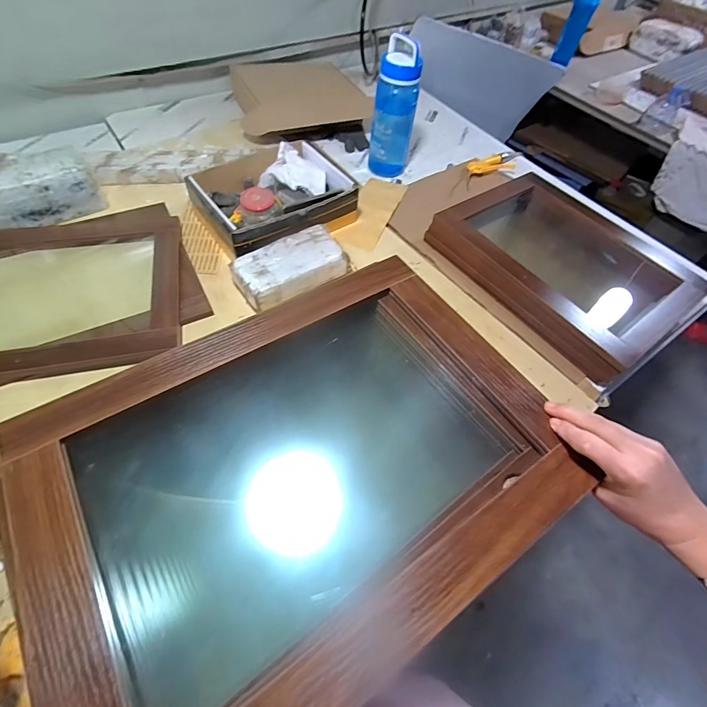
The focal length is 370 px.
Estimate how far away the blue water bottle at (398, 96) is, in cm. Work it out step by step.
Edge pixels: (404, 33), (384, 177)
Real span: about 35.7 cm
Span in the image = sqrt((404 - 384)^2 + (177 - 33)^2) = 145 px
Depth = focal length * real span / span in the image = 370 * 35.7 / 145 = 91.1 cm
